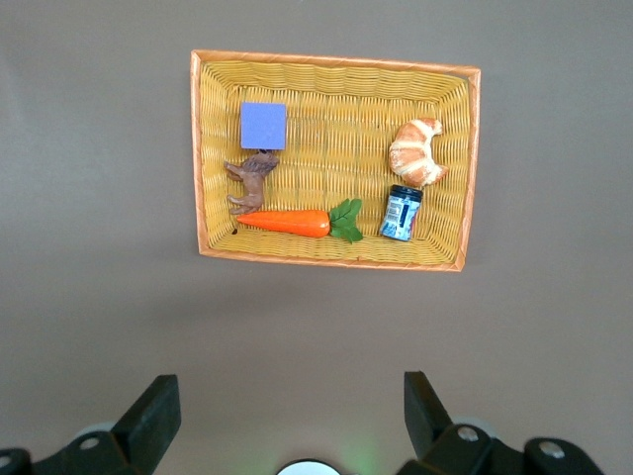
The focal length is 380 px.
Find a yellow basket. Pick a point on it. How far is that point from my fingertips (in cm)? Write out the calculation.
Where the fingertips would meet: at (293, 378), depth ≈ 16.4 cm
Yellow basket: at (471, 159), depth ≈ 53.0 cm
Ahead = object depth - fingertip depth = 53.0 - 16.4 = 36.6 cm
Right of the fingertips ≈ 22.3 cm
Down from the fingertips ≈ -17.0 cm
Straight-line distance = √(ahead² + right² + down²) = √(36.6² + 22.3² + (-17.0)²) = 46.1 cm
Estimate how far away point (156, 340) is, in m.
0.640
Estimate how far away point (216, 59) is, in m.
0.505
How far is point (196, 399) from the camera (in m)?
0.658
